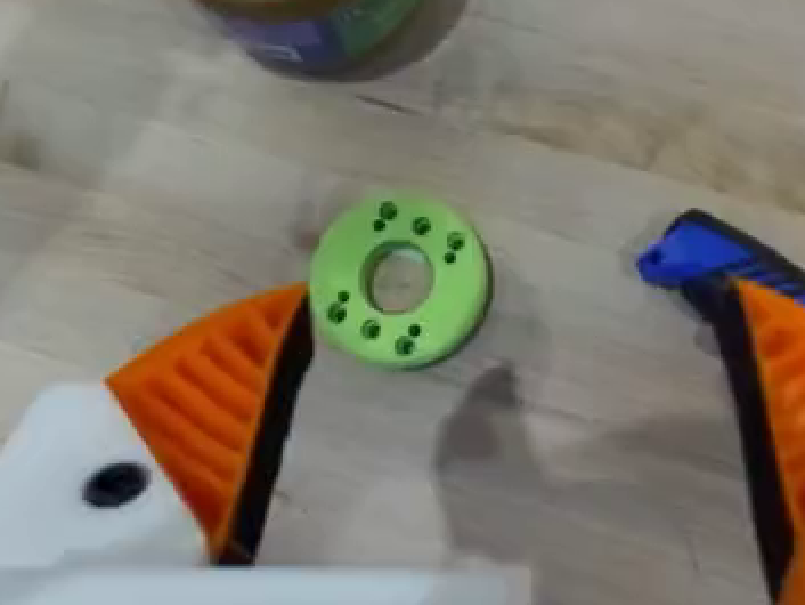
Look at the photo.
Looking at the green disc seen at (x=388, y=224), how wide is it?
(1) 430 millimetres
(2) 196 millimetres
(3) 90 millimetres
(4) 41 millimetres
(3) 90 millimetres
